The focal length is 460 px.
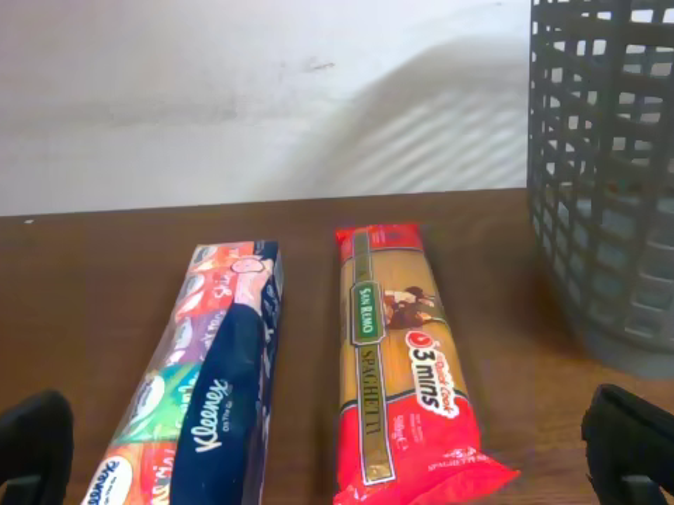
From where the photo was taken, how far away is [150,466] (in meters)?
0.214

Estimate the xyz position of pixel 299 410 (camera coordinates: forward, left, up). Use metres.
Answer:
(0.314, 0.025, -0.109)

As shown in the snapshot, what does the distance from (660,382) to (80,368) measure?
436mm

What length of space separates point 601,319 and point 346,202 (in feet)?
1.198

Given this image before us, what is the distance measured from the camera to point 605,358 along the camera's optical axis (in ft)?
1.059

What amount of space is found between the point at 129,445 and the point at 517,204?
1.651ft

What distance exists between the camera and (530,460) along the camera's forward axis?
26.8 cm

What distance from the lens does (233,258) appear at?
37.8cm

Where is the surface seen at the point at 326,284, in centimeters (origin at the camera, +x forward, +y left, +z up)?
(44.6, 1.0, -3.1)

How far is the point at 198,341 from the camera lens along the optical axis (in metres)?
0.296

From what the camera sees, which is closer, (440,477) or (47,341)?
(440,477)

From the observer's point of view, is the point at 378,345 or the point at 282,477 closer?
the point at 282,477

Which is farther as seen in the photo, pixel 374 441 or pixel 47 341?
pixel 47 341

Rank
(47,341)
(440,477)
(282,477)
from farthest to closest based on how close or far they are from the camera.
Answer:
(47,341)
(282,477)
(440,477)

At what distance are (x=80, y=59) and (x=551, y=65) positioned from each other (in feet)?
1.685

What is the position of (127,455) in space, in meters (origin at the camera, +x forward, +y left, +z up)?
(0.222, 0.101, -0.098)

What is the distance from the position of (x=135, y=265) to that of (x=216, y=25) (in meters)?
0.283

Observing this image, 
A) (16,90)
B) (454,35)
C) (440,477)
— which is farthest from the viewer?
(16,90)

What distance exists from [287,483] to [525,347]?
8.08 inches

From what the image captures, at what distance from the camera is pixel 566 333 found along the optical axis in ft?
1.185

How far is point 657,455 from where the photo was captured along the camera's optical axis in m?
0.073

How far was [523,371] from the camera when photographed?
1.080ft

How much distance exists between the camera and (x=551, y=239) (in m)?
0.360
